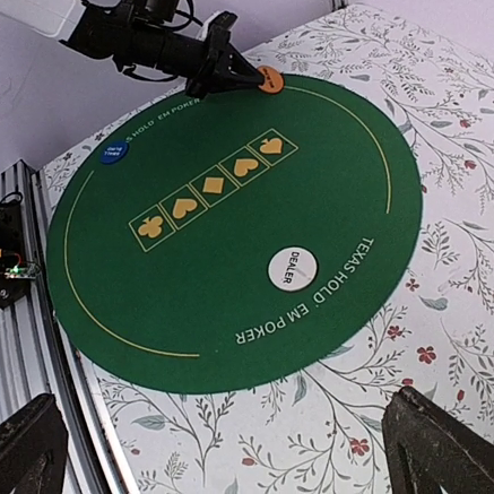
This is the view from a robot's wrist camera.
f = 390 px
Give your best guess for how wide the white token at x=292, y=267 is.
The white token at x=292, y=267 measures 0.048 m across.
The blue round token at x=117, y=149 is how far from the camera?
The depth of the blue round token at x=117, y=149 is 0.570 m.
